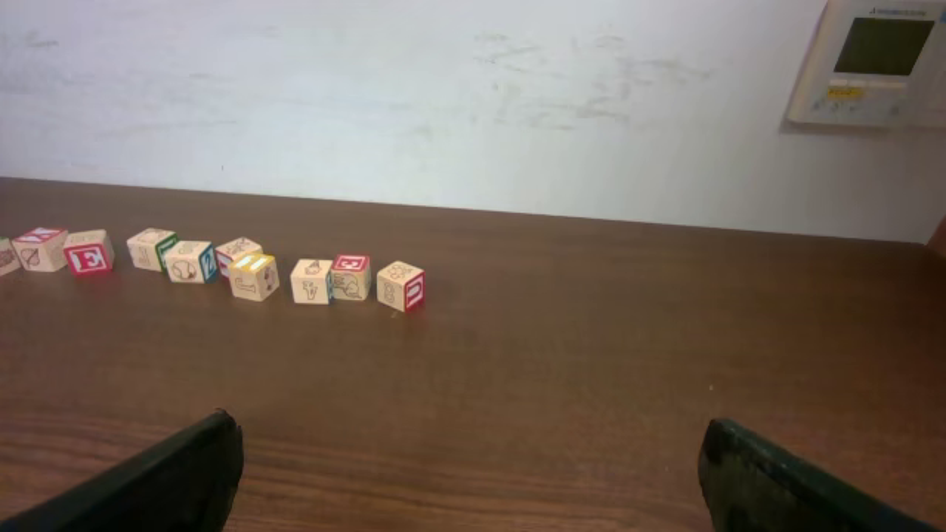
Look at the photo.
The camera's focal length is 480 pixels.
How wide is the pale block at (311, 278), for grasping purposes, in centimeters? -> 3.3 cm
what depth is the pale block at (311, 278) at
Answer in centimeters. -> 41.3 cm
